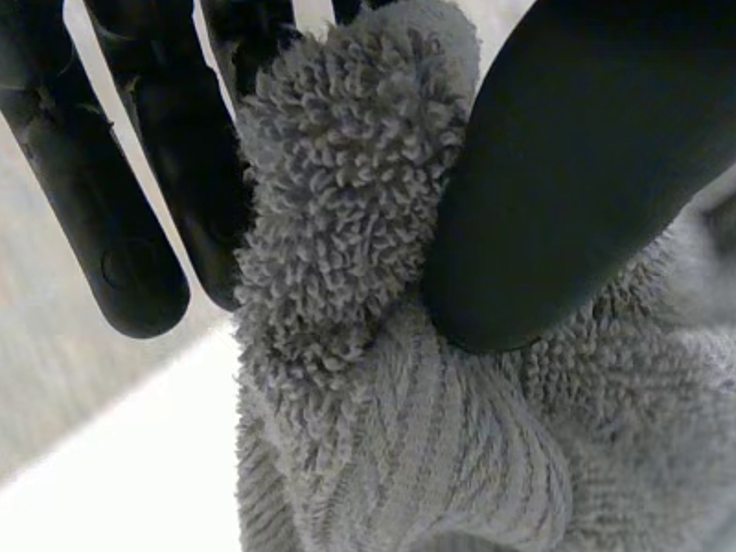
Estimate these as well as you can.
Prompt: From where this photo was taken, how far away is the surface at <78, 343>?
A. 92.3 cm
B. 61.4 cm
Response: B. 61.4 cm

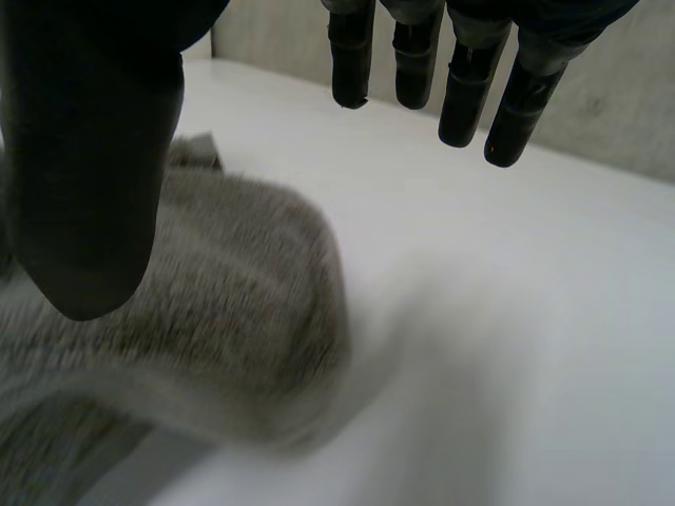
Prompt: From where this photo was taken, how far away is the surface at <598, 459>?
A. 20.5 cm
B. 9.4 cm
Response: A. 20.5 cm

